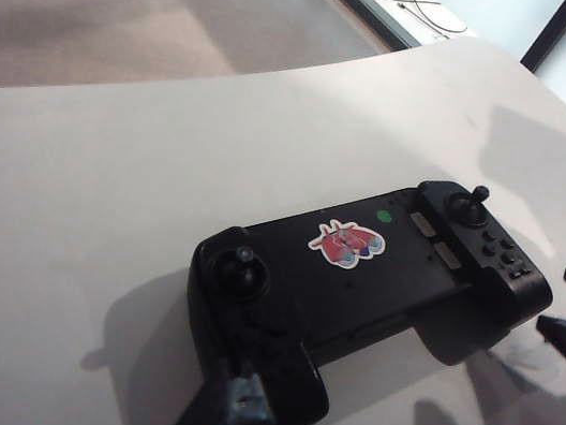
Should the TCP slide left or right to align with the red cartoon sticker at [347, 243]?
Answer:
right
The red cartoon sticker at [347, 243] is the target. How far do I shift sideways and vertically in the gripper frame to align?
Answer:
Right by 5.1 centimetres; down by 10.3 centimetres
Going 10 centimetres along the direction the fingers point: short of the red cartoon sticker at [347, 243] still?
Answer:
Yes
